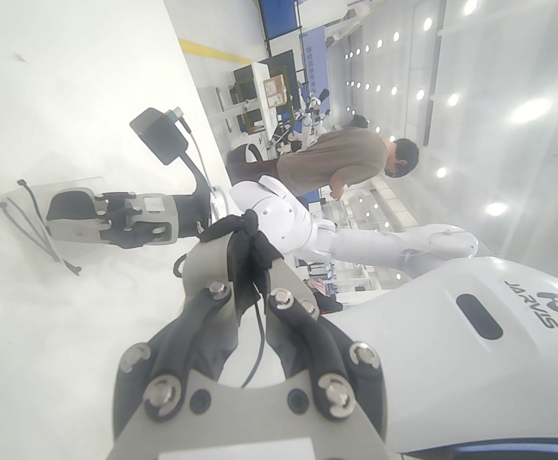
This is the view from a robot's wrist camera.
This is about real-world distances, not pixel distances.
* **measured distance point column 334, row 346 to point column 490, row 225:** 5.8 m
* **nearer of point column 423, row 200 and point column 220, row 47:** point column 220, row 47
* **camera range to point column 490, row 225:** 4.5 m
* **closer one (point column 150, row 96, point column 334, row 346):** point column 334, row 346
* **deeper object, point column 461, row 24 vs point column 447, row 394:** point column 461, row 24
